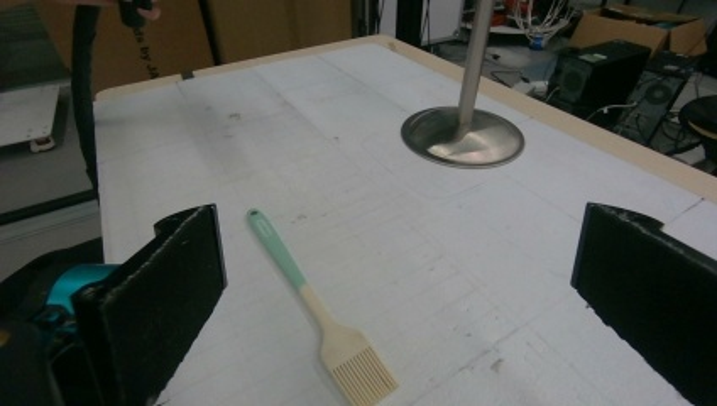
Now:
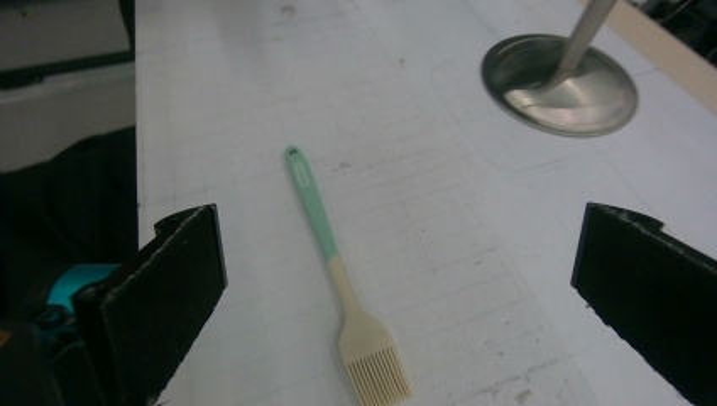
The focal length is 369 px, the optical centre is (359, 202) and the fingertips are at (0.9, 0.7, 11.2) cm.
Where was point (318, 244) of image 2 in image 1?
[287, 280]
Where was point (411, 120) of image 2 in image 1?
[353, 177]
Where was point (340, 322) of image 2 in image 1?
[319, 338]
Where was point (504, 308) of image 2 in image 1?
[462, 299]
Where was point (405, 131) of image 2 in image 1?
[348, 185]
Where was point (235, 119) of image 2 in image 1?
[198, 197]
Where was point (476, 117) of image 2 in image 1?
[404, 167]
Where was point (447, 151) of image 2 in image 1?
[387, 193]
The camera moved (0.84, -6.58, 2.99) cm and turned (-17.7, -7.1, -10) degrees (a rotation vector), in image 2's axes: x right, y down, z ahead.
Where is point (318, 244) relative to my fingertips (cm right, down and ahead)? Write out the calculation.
Match in image 1: (287, 280)
Lens distortion: small
Corrected for the turn = (287, 280) rotated by (17.7, 7.1, 10) degrees = (332, 156)
Disparity in y = 156 − 244 = -88 px
Pixels from centre = 156 − 202 = -46 px
Depth = (focal length × move down − pixels from centre × move ahead) ÷ disparity = (369 × (-6.58) − (-46) × 2.99) ÷ (-88) = (-2428.02 − (-137.54)) ÷ (-88) = -2290.48 ÷ (-88) = 26.0 cm
Right of the camera = (x − centre x) × depth ÷ focal length = (318 − 359) × 26.0 ÷ 369 = -2.9 cm
Down from the camera = (y − centre y) × depth ÷ focal length = (244 − 202) × 26.0 ÷ 369 = 3.0 cm
Offset = (right, down, depth) − fingertips = (-2.9, 3.0, 26.0) − (0.9, 0.7, 11.2) = (-3.8, 2.3, 14.8) cm
Between the fingers? no
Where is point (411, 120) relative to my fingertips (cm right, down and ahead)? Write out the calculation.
Match in image 1: (353, 177)
Lens distortion: small
Corrected for the turn = (353, 177) rotated by (17.7, 7.1, 10) degrees = (416, 59)
Disparity in y = 59 − 120 = -61 px
Pixels from centre = 59 − 202 = -143 px
Depth = (focal length × move down − pixels from centre × move ahead) ÷ disparity = (369 × (-6.58) − (-143) × 2.99) ÷ (-61) = (-2428.02 − (-427.57)) ÷ (-61) = -2000.45 ÷ (-61) = 32.8 cm
Right of the camera = (x − centre x) × depth ÷ focal length = (411 − 359) × 32.8 ÷ 369 = 4.6 cm
Down from the camera = (y − centre y) × depth ÷ focal length = (120 − 202) × 32.8 ÷ 369 = -7.3 cm
Offset = (right, down, depth) − fingertips = (4.6, -7.3, 32.8) − (0.9, 0.7, 11.2) = (3.7, -8.0, 21.6) cm
Between the fingers? no
